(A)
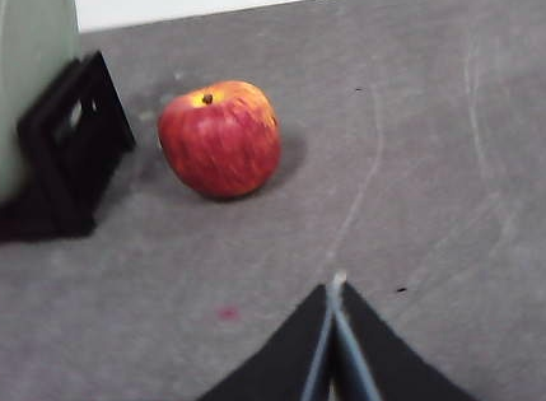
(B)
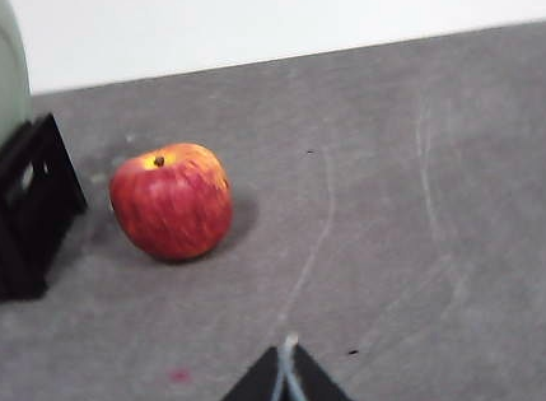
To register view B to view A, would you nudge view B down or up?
up

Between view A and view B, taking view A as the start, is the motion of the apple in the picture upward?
no

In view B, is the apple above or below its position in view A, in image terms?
below

